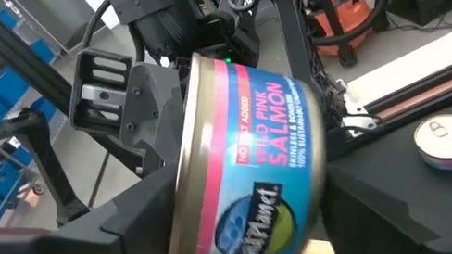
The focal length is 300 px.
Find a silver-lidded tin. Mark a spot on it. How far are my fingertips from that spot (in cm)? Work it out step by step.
Where the fingertips would meet: pixel (252, 174), depth ≈ 10.9 cm
Silver-lidded tin: pixel (446, 139), depth ≈ 47.2 cm
Forward = object depth − fingertip depth = 47.2 − 10.9 = 36.3 cm
Right of the fingertips ≈ 34.5 cm
Down from the fingertips ≈ 0.7 cm
Distance = √(forward² + right² + down²) = √(36.3² + 34.5² + 0.7²) = 50.1 cm
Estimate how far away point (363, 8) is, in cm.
194.6
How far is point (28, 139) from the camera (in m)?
0.658
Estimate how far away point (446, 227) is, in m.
0.429
